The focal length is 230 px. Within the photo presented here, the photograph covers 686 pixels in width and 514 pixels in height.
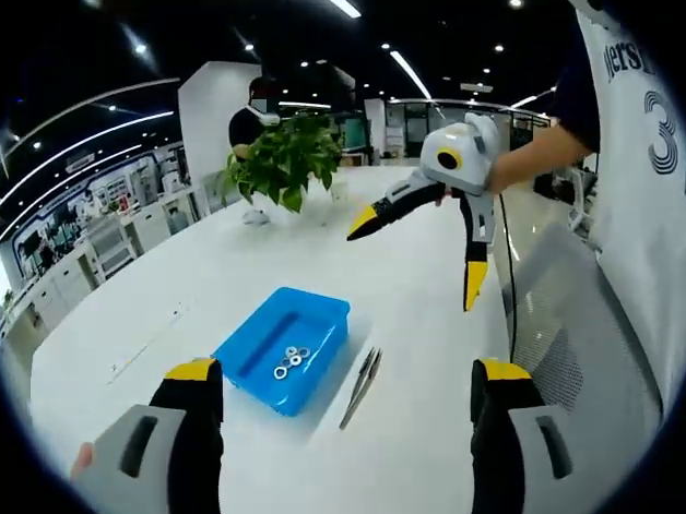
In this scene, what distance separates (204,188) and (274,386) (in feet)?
9.706

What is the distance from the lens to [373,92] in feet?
16.595

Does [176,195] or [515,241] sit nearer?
[515,241]

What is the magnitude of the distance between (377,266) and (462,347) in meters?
0.246

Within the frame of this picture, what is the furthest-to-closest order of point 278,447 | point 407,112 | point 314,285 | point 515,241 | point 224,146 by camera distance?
1. point 407,112
2. point 224,146
3. point 515,241
4. point 314,285
5. point 278,447

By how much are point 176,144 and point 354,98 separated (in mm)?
3378

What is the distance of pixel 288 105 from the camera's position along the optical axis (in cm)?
478.3

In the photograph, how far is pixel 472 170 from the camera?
19.2 centimetres

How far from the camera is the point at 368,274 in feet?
1.481

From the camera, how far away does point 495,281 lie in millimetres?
380

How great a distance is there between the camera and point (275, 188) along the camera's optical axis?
590mm

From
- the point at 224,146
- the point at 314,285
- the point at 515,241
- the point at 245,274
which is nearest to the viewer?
the point at 314,285

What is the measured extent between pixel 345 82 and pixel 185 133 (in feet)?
7.646

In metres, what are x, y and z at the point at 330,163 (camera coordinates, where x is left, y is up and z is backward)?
(0.036, 0.269, -0.622)

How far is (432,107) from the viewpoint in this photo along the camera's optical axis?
497.6cm

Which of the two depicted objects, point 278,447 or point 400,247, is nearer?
point 278,447

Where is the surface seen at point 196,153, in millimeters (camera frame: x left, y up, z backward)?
(2042, 1447, -2493)

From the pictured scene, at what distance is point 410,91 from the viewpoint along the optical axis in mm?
4769

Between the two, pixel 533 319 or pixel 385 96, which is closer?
pixel 533 319

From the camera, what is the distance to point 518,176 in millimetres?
220

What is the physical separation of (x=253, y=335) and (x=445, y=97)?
691.2 cm

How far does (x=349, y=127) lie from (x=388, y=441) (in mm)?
1870

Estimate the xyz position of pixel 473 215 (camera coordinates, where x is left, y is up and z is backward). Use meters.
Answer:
(-0.137, 0.044, -0.212)
